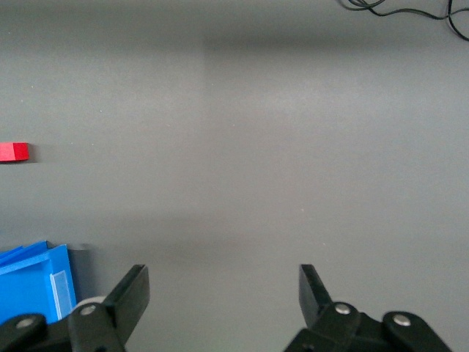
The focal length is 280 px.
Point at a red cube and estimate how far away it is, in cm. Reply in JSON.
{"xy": [12, 150], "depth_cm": 55.7}
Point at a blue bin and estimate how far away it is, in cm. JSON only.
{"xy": [37, 284], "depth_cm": 63.4}
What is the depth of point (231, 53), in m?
0.543
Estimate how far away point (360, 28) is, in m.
0.526
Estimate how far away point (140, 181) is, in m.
0.592
